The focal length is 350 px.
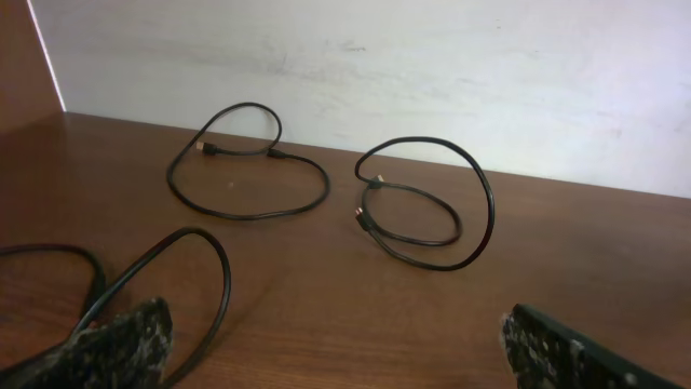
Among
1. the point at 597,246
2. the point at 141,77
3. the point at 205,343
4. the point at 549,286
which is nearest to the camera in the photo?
the point at 205,343

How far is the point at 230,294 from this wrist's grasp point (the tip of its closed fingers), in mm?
247

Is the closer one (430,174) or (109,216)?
(109,216)

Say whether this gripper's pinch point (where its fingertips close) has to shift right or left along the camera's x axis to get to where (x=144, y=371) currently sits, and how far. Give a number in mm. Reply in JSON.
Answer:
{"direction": "left", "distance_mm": 47}

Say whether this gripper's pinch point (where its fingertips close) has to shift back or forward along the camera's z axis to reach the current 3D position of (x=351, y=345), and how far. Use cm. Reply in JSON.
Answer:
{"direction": "forward", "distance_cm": 18.8}

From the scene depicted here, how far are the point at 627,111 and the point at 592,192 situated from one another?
13.8 cm

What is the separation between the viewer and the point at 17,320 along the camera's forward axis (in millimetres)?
267

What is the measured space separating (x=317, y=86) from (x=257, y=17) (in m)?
0.138

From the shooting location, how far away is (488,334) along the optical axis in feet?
1.013

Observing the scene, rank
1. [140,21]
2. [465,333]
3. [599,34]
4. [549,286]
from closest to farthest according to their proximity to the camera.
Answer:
[465,333]
[549,286]
[599,34]
[140,21]

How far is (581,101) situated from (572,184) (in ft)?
0.475

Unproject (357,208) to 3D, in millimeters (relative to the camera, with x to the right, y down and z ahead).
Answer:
(15, 16, 457)

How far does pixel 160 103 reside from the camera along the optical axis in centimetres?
61.9

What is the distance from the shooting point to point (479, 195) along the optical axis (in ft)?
1.767

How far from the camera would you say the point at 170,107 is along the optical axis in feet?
2.041

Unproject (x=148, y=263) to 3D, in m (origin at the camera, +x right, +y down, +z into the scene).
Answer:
(-0.189, 0.065, 0.333)

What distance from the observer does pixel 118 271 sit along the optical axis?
321mm

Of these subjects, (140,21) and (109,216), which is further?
(140,21)

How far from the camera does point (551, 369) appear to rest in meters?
0.079

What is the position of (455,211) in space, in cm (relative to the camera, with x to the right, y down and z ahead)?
(15.0, 2.2, 48.2)

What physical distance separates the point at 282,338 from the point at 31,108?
1.988 feet

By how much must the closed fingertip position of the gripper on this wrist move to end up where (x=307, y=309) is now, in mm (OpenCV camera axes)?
(-34, 67, 214)

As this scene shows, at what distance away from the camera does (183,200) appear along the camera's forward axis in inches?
16.84

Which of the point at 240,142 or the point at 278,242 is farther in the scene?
the point at 240,142

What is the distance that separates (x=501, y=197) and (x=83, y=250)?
1.760ft

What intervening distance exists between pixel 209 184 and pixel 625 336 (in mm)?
491

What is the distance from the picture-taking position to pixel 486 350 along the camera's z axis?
0.294m
